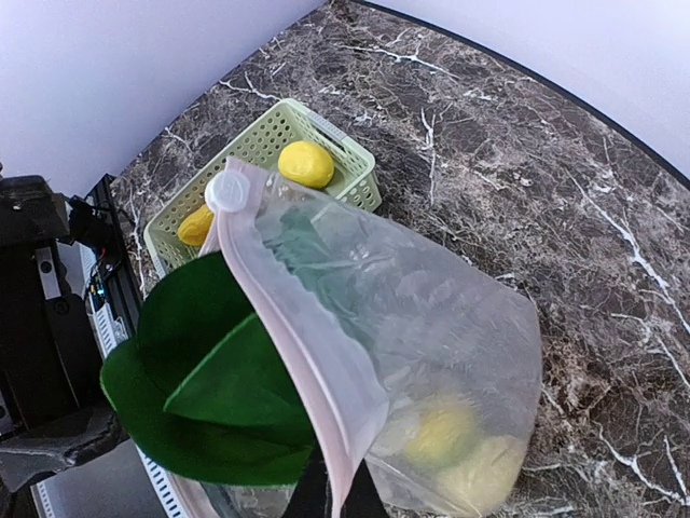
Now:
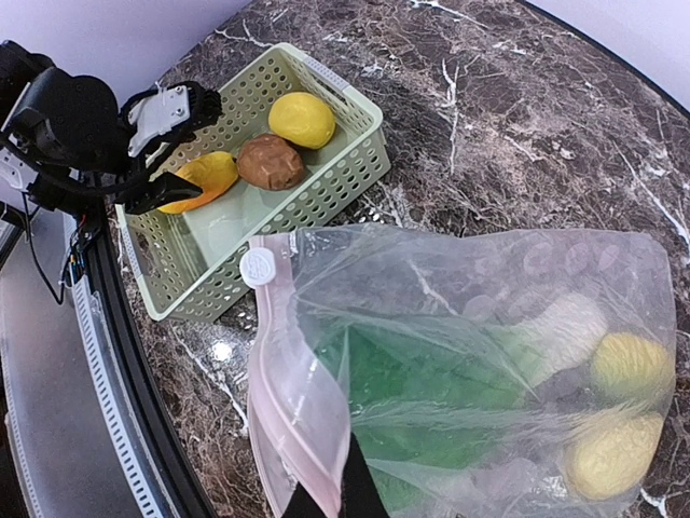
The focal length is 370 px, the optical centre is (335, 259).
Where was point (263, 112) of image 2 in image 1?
[271, 157]
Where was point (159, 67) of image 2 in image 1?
[167, 114]
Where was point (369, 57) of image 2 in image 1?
[359, 108]
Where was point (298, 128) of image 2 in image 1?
[303, 172]
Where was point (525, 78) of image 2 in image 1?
[490, 120]
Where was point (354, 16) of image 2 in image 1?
[344, 71]
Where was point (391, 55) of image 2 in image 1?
[378, 106]
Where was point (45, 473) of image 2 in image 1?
[65, 490]
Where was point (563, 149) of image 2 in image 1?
[522, 178]
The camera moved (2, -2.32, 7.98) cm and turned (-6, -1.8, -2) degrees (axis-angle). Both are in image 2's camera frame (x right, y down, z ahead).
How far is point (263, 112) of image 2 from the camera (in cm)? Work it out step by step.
In image 1: (271, 157)
Lens distortion: too large to triangulate
Depth by eye ≈ 46.0 cm
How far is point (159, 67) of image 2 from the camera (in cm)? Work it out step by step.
In image 1: (167, 114)
Lens distortion: too large to triangulate
Depth by eye ≈ 65.4 cm
